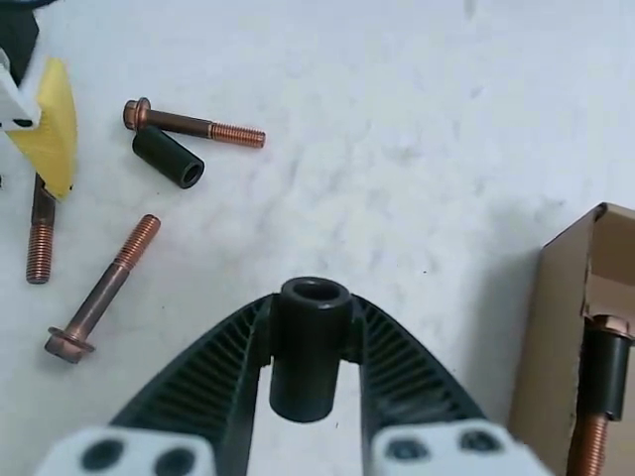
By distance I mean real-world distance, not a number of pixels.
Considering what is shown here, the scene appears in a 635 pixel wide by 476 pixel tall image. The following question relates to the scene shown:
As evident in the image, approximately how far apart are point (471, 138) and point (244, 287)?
0.511 feet

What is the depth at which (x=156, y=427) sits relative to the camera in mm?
80

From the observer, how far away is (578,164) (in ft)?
0.853

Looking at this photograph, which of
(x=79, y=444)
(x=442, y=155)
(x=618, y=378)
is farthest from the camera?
(x=442, y=155)

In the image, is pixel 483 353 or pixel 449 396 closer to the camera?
pixel 449 396

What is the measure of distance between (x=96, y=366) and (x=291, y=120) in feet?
0.530

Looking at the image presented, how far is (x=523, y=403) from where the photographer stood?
0.197 metres

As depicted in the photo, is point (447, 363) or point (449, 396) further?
point (447, 363)

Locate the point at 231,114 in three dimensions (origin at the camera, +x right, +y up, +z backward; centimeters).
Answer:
(-5.5, 7.2, -25.9)

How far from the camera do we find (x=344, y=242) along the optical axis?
9.15 inches

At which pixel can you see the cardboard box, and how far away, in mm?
[566,328], 181 mm

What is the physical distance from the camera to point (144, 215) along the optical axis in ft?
0.734

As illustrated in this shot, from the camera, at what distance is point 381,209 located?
24.1 centimetres

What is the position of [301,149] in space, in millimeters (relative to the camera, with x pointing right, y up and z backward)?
(-14, 51, -253)

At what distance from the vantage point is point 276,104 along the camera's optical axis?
0.264 m

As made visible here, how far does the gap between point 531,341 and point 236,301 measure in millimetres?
140

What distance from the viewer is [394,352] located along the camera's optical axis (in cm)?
10.6

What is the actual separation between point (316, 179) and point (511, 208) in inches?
4.26
